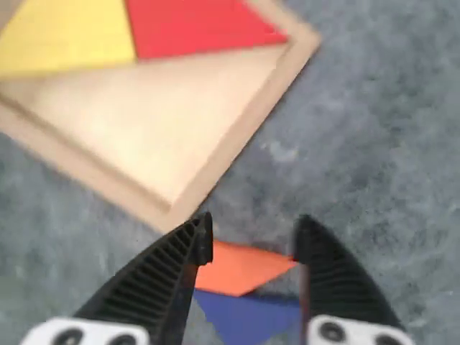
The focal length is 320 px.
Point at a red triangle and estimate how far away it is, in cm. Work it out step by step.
Pixel: (169, 28)
Opposite edges: (131, 30), (257, 15)
Span in the image = √((257 - 131)² + (30 - 15)²) = 127 px
True span ≈ 5.7 cm
Distance from the camera = focal length · true span / span in the image = 320 · 5.7 / 127 = 14.4 cm
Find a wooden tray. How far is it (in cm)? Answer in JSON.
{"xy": [149, 133], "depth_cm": 15.5}
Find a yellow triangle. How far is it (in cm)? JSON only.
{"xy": [52, 36], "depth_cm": 14.3}
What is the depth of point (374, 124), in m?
0.17
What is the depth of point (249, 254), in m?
0.16
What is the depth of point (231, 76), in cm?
15.7
